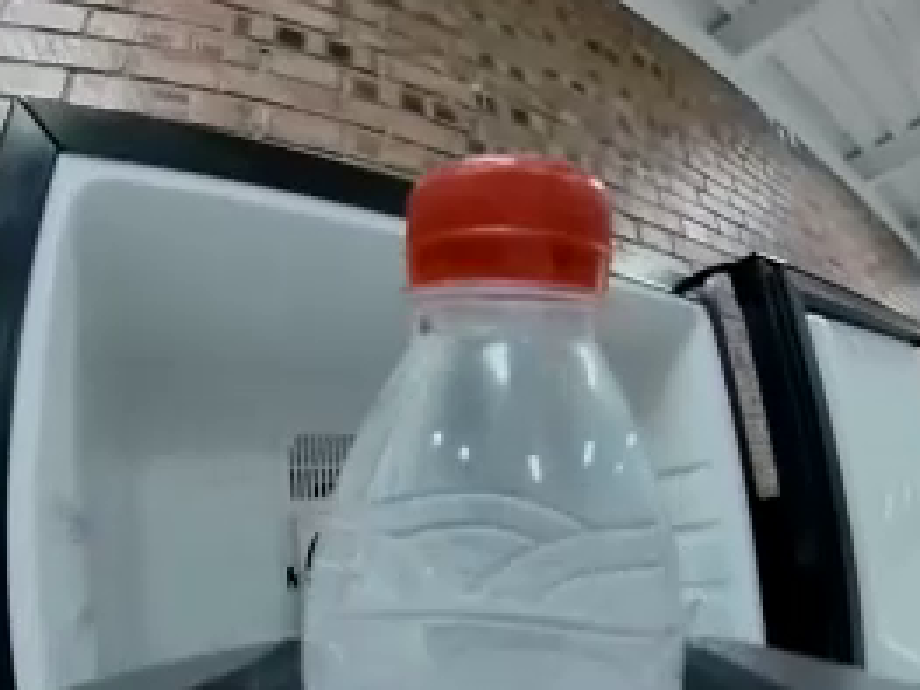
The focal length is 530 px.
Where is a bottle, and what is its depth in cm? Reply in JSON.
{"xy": [491, 646], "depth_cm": 5.9}
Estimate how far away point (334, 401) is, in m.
0.382
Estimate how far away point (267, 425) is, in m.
0.359
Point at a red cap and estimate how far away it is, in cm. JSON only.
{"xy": [529, 222], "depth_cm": 6.5}
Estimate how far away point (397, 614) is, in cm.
6.1
